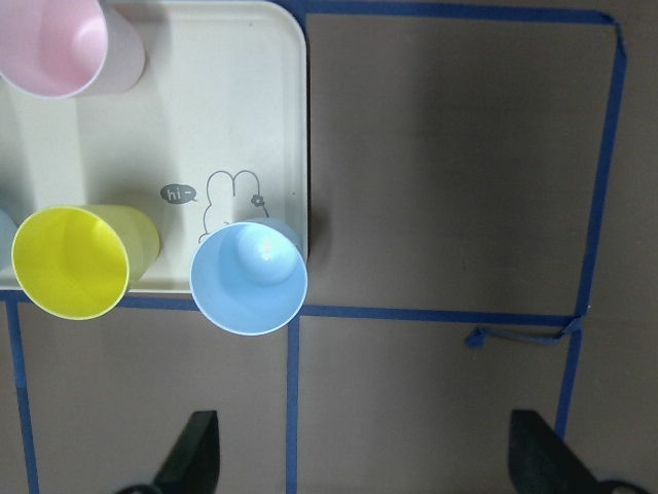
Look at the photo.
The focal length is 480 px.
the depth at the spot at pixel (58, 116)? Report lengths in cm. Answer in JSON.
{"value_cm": 37}
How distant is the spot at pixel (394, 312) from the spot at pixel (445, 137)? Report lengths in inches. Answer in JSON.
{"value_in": 6}
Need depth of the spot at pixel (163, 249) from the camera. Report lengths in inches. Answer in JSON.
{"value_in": 15}
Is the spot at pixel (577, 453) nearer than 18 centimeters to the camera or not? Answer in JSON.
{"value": false}
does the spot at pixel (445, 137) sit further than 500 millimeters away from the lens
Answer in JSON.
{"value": false}
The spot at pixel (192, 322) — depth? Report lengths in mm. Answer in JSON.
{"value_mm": 407}
